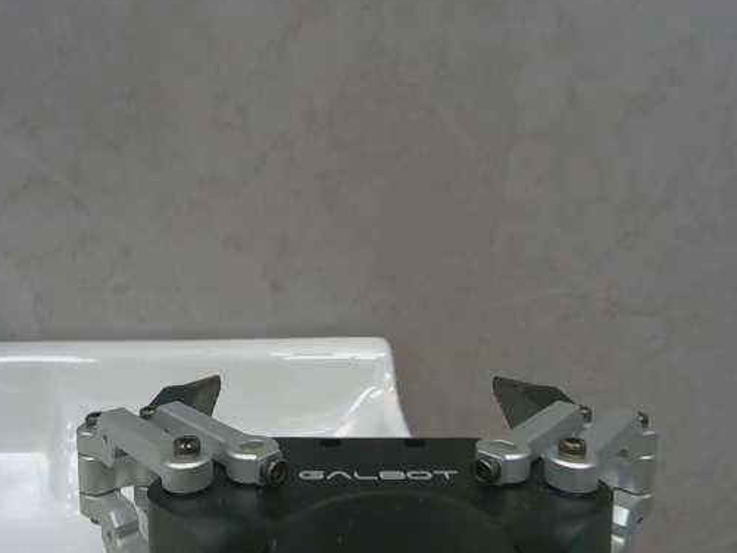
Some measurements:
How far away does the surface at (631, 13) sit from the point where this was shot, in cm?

The camera is 38.8 cm from the surface at (631, 13).

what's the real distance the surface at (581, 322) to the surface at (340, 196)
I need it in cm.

roughly 22.4 cm

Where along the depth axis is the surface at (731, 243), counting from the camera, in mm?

It's 473 mm away.

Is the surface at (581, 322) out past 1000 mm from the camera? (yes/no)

No

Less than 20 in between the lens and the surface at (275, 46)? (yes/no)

Yes

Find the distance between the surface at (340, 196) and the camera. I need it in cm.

Looks like 38.7 cm.

